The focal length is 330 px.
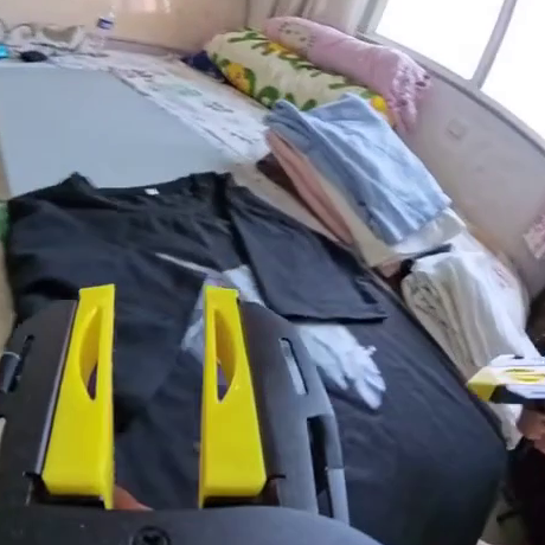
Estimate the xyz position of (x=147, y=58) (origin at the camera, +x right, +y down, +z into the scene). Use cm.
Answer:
(-65.9, -131.3, 168.0)

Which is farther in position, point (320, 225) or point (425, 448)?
point (320, 225)

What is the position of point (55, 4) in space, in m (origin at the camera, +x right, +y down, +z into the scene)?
(-1.109, -1.637, 1.284)

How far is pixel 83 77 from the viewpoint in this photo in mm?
983

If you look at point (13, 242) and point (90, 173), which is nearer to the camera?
point (13, 242)

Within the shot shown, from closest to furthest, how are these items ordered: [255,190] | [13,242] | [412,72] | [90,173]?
1. [13,242]
2. [90,173]
3. [255,190]
4. [412,72]

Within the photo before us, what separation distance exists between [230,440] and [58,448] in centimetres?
3.8

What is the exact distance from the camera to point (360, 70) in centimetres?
157.1

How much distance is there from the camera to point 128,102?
2.934 feet

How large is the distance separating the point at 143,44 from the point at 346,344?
2431 mm

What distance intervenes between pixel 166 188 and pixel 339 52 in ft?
5.173

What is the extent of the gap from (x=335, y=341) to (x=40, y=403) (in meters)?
0.417

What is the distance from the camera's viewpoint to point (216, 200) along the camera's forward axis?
585 mm

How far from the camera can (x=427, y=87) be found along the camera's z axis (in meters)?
1.749

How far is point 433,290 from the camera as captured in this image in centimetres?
65.4

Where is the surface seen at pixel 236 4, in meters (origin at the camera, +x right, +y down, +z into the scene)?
(-0.116, -2.217, 2.278)

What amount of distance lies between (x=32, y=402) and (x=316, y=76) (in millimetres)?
1877

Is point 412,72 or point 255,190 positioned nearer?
point 255,190

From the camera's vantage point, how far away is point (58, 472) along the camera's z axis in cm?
5.0

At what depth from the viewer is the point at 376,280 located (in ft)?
2.115

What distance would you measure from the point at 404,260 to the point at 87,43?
1.790 meters

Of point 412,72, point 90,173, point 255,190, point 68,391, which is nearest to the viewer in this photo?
point 68,391

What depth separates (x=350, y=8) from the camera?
1908mm
